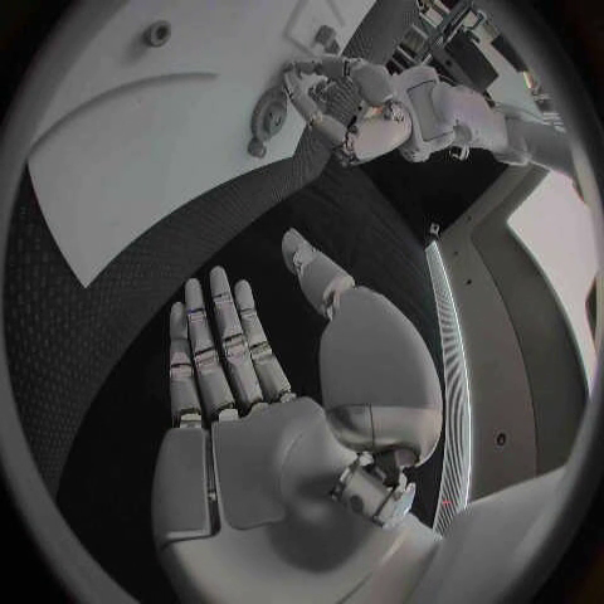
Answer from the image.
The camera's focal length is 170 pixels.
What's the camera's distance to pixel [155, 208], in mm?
117 millimetres from the camera.
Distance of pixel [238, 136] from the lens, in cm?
Approximately 15.4 centimetres.
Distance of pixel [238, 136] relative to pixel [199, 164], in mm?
Around 55 millimetres.
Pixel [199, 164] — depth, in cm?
13.5 centimetres or so.
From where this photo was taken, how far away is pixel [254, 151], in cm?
It's 18.3 centimetres away.
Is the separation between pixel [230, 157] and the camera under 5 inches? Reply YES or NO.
NO
